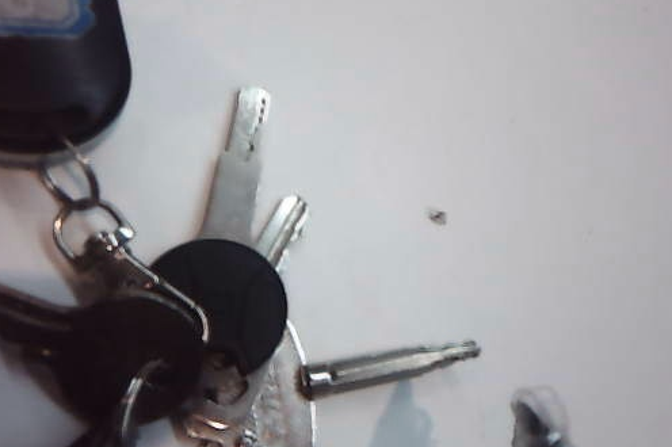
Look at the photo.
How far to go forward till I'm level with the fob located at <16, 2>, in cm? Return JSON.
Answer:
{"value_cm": 3.9}
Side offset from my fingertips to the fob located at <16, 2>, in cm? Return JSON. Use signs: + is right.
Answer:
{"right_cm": -5.3}
